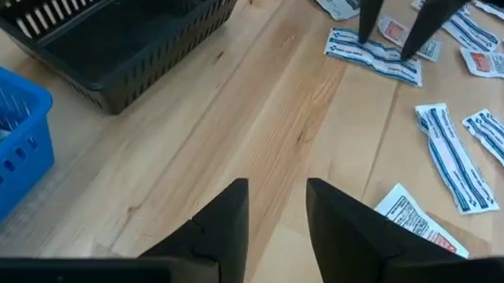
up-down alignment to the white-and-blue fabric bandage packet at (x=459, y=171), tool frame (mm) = 51 down
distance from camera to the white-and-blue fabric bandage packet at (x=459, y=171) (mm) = 244
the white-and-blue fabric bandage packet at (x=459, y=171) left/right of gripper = right
